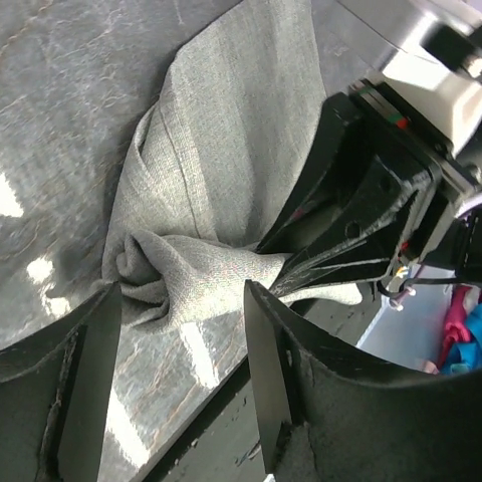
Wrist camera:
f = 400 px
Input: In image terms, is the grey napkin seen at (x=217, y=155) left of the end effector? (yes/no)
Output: no
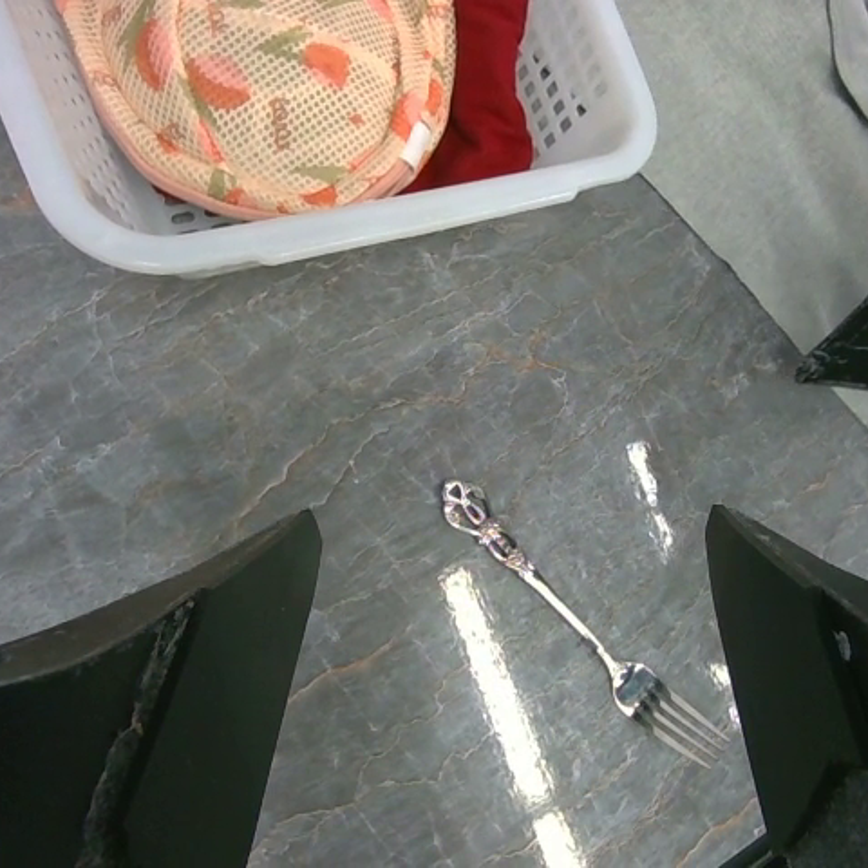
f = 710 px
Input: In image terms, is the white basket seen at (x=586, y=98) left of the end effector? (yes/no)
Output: no
